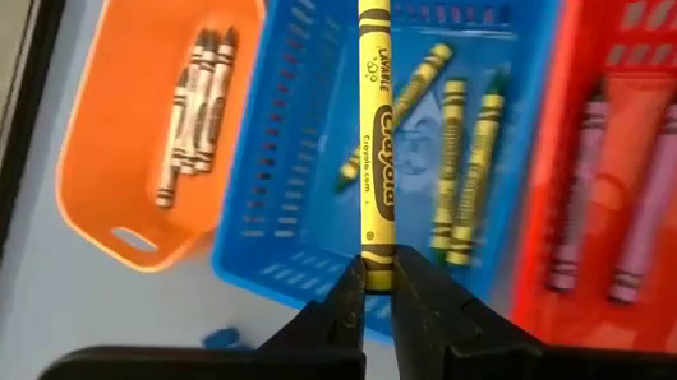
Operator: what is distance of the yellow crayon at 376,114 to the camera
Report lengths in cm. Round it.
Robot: Around 10 cm
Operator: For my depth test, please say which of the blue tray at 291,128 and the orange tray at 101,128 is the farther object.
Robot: The orange tray
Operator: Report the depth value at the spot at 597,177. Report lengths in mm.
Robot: Around 173 mm
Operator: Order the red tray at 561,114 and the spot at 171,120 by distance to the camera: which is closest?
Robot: The red tray at 561,114
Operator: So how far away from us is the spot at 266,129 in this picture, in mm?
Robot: Around 189 mm
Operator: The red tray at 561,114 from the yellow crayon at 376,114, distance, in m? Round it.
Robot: Around 0.07 m
